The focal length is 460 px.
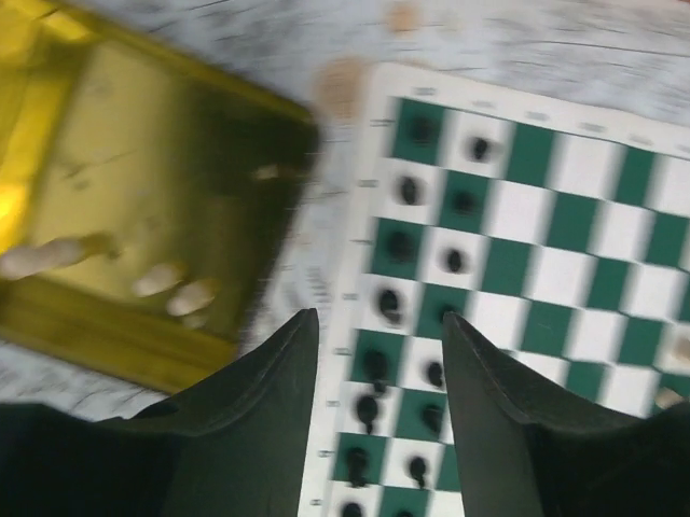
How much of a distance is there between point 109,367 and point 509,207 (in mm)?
250

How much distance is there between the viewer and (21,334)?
0.256 m

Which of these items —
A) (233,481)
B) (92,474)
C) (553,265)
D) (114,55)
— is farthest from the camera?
(553,265)

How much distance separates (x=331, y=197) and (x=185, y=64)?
0.107 meters

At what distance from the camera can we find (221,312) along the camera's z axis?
30.0cm

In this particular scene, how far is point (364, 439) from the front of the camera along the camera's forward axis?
0.315 meters

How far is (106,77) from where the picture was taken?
276 mm

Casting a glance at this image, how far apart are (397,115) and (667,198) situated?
192mm

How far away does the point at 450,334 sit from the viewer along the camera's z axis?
0.126m

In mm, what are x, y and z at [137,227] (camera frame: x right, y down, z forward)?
(-123, -18, 290)

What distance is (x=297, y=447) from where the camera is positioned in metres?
0.109

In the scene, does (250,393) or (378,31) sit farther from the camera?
(378,31)

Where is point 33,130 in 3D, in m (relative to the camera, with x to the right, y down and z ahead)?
(-0.172, -0.071, 0.273)

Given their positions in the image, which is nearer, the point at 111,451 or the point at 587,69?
the point at 111,451

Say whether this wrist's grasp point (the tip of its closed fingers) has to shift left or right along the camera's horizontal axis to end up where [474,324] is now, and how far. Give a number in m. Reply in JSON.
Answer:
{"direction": "right", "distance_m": 0.075}

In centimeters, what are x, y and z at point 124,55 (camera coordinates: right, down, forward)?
(-12.4, -11.5, 27.4)

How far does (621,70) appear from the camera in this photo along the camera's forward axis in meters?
0.280

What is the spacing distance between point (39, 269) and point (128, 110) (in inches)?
3.95

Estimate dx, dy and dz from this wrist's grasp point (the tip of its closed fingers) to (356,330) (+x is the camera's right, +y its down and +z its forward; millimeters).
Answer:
(-4, 26, 155)

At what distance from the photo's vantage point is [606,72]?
0.280m

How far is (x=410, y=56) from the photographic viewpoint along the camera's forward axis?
0.278 metres

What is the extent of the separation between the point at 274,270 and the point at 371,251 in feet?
0.204

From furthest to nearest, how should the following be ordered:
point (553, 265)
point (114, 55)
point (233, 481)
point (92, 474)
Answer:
point (553, 265)
point (114, 55)
point (233, 481)
point (92, 474)

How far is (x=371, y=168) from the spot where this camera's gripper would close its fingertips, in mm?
159

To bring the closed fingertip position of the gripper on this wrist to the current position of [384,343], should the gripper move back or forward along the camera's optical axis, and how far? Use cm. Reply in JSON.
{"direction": "forward", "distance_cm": 15.6}

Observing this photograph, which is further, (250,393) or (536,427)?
(250,393)

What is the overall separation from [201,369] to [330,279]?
0.308 feet
